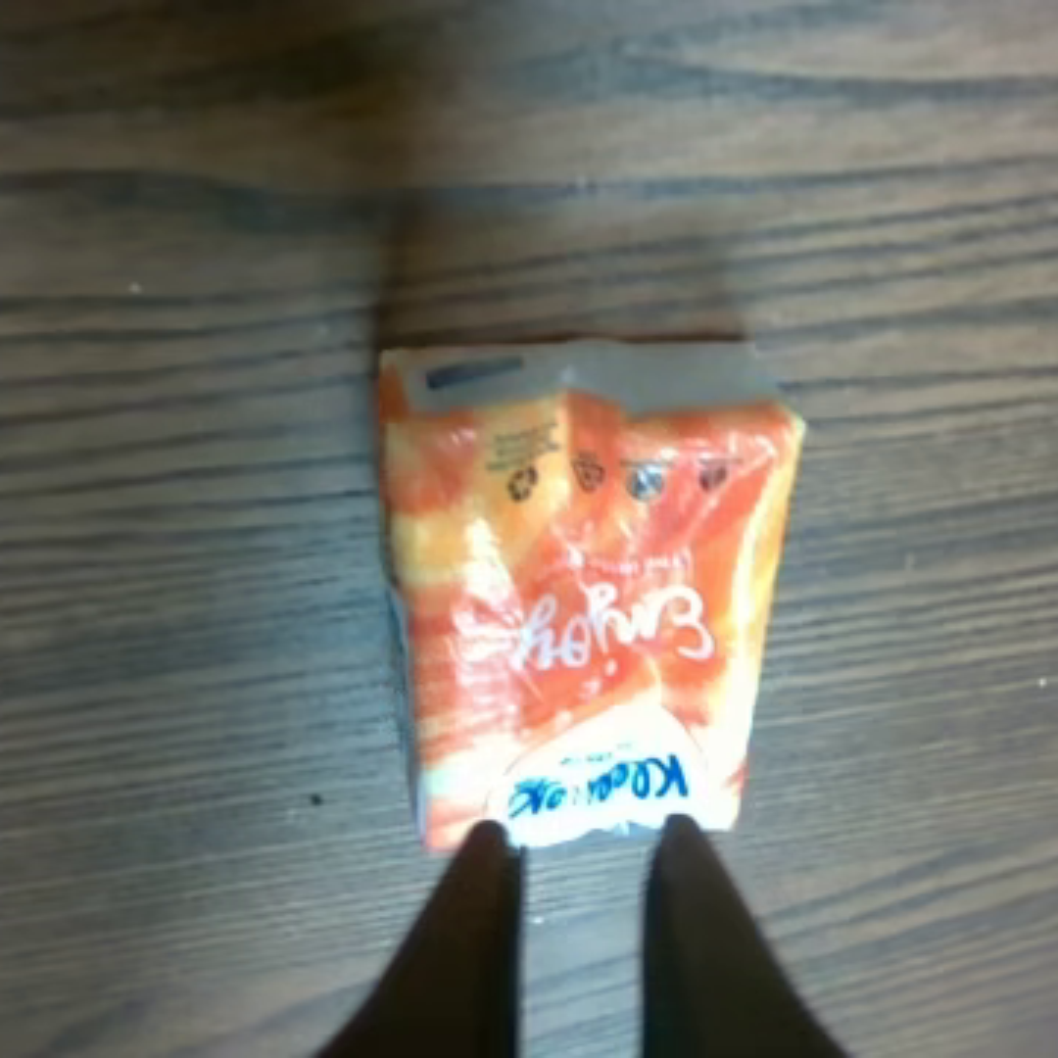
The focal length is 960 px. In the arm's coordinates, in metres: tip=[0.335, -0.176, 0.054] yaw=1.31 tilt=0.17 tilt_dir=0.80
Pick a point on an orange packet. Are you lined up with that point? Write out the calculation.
Orange packet: pixel (589, 456)
Where the gripper would land: (524, 650)
Offset right in the image ~ 0.009 m
Offset up in the image ~ 0.026 m
Image right, in the arm's axes = (cos(yaw), sin(yaw)) = (cos(1.31), sin(1.31)) = (0.258, 0.966)
Image up, in the arm's axes = (-sin(yaw), cos(yaw)) = (-0.966, 0.258)
Move = offset right * image right + offset up * image up = 0.009 * (0.258, 0.966) + 0.026 * (-0.966, 0.258) = (-0.023, 0.015) m
Target = tip + move = (0.335, -0.176) + (-0.023, 0.015) = (0.312, -0.161) m
Distance to move = sqrt((-0.023)**2 + 0.015**2) = 0.027 m
Lined up (within 0.02 m)? 0.027 >= 0.02, so no
